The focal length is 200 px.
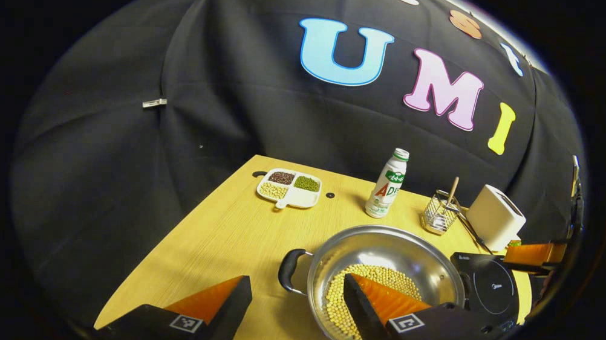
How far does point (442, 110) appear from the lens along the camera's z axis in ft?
1.924

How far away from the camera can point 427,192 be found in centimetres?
71.5

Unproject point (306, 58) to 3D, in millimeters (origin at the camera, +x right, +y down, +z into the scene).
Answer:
(18, -443, 572)

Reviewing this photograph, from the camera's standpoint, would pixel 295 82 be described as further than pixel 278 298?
Yes

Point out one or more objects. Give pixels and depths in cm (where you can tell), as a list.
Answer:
- wooden table (223, 240): 31.6 cm
- steel pot (391, 249): 30.8 cm
- black induction cooktop (491, 284)

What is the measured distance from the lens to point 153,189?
617 mm

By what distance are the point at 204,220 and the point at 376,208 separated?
0.410 meters

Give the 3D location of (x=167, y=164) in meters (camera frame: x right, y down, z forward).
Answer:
(-0.579, -0.044, 0.685)

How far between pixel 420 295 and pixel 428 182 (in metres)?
0.601

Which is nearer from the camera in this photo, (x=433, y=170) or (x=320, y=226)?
(x=320, y=226)

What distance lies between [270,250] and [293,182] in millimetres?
251

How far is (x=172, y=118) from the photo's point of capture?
62.3 cm

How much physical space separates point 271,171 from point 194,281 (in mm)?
398

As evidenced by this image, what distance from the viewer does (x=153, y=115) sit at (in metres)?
0.565

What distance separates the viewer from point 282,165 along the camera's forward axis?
0.671m

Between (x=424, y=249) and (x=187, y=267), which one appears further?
(x=424, y=249)

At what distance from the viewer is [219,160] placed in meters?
0.738

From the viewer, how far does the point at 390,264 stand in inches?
11.76
